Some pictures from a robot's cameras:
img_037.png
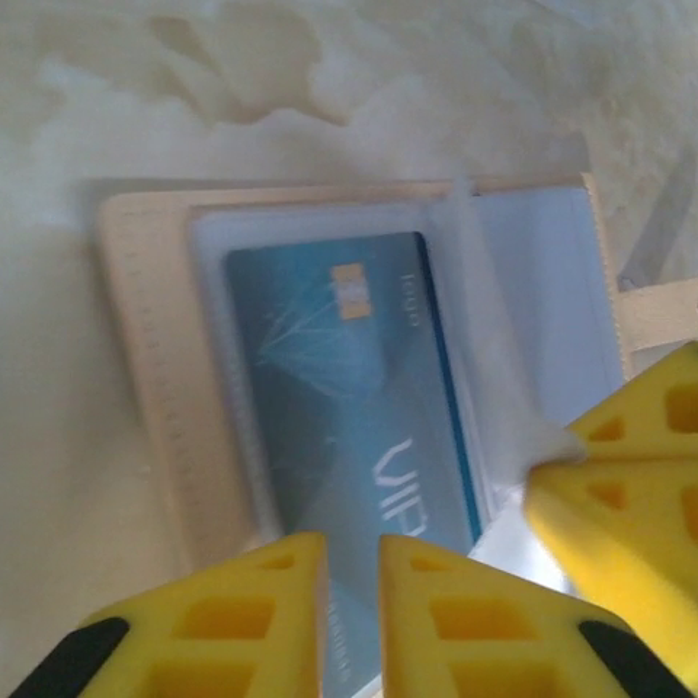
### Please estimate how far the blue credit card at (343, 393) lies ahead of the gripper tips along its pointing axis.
3.2 cm

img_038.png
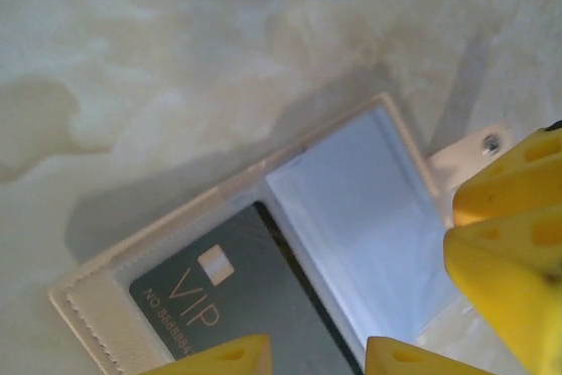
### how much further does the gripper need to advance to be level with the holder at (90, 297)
2.2 cm

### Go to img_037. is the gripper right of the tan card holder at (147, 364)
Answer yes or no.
Yes

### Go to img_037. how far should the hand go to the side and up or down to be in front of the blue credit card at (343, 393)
0.2 cm to the left, then 1.4 cm up

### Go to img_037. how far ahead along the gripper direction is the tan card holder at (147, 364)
1.8 cm

